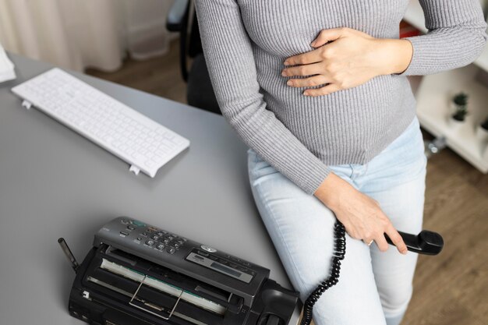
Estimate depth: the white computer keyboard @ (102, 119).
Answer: 154.3 centimetres
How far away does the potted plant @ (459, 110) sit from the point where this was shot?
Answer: 244.3 centimetres
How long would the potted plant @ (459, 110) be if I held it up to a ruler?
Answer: 11.5 centimetres
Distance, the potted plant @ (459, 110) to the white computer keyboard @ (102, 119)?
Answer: 133.7 centimetres
